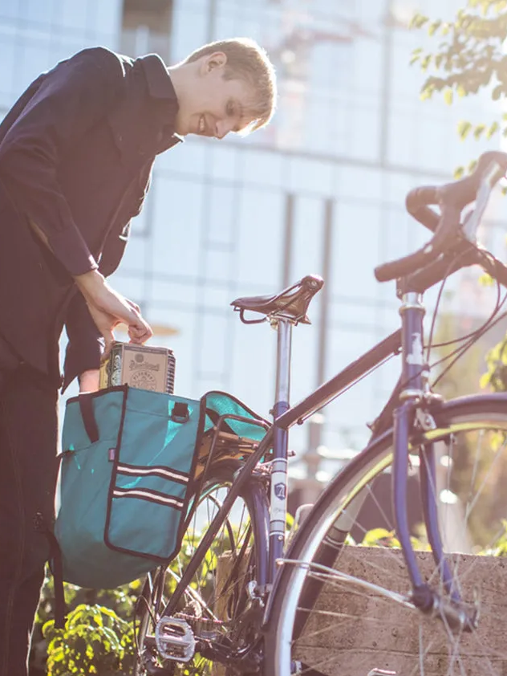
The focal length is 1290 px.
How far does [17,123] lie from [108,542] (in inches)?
40.4

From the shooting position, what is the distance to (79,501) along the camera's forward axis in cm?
308

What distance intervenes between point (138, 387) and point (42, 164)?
1.97 ft

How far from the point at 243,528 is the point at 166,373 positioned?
450 millimetres

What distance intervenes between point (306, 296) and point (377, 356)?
1.60ft

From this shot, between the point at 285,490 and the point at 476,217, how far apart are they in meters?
0.92

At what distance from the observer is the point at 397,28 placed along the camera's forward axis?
29.3 meters

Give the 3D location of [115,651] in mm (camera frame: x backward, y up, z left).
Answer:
(-4055, -988, 437)

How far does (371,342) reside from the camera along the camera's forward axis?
27.4m

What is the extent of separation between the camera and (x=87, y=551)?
9.99 ft

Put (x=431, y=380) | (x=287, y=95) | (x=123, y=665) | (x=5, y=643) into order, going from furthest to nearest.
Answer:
(x=287, y=95) > (x=123, y=665) > (x=5, y=643) > (x=431, y=380)

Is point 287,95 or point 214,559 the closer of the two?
point 214,559

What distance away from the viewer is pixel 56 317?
326 centimetres

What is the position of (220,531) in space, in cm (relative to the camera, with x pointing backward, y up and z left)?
(-334, -50, 9)

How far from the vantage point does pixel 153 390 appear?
10.6 ft

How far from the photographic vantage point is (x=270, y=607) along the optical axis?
98.4 inches

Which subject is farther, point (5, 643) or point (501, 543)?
point (501, 543)

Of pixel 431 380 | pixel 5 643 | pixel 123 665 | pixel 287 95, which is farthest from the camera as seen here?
pixel 287 95

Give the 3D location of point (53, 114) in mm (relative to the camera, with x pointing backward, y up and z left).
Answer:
(-3142, 536, 480)

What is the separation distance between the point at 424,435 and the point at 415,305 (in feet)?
0.87

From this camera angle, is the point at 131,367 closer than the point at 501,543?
Yes

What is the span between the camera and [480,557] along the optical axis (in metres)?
2.99

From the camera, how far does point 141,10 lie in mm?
28447
